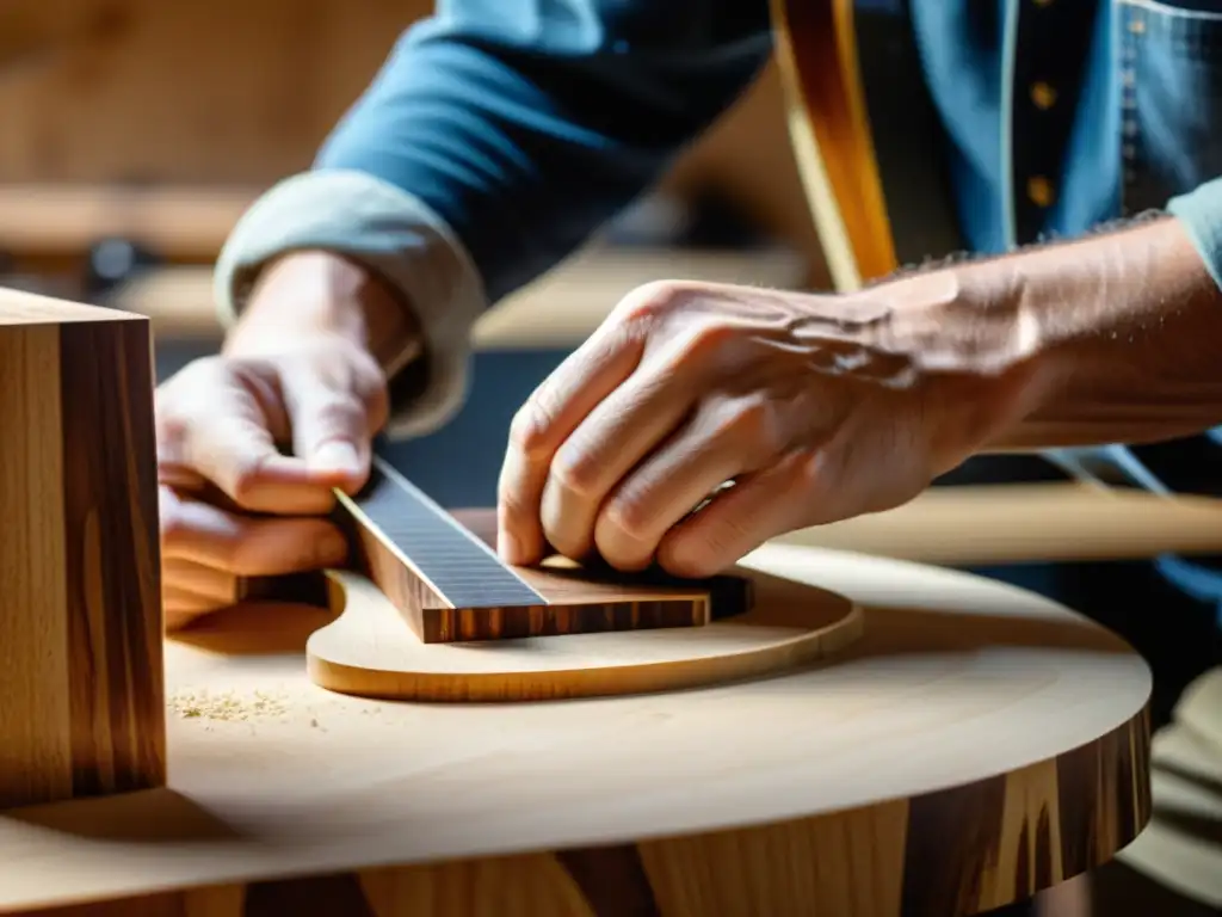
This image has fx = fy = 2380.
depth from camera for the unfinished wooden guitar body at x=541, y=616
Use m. 0.689
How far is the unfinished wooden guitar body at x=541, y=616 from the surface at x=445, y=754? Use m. 0.084
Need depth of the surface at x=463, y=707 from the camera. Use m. 0.651
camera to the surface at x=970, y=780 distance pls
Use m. 0.592
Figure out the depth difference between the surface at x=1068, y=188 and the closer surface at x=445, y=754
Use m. 0.324
